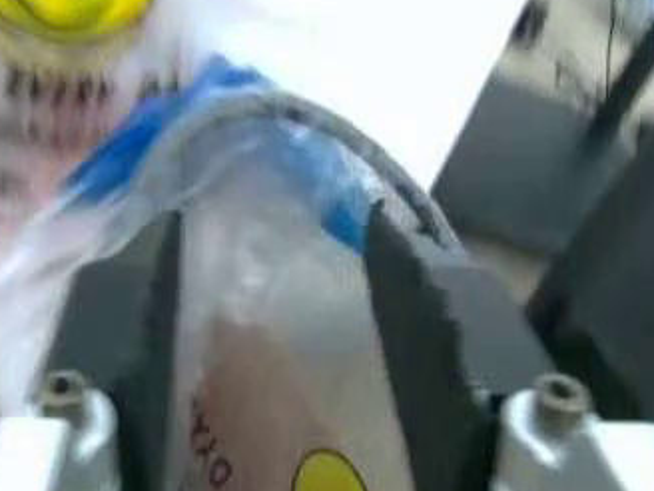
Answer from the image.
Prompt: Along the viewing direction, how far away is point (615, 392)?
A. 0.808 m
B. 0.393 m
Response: A.

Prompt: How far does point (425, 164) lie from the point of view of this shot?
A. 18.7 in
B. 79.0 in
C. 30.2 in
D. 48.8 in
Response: C.

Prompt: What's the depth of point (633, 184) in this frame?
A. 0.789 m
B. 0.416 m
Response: A.

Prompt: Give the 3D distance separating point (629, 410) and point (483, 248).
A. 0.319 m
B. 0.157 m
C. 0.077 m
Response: A.

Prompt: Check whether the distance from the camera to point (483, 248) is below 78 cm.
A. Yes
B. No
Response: B.

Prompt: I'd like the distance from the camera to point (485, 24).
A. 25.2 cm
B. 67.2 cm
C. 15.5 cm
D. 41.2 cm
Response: B.

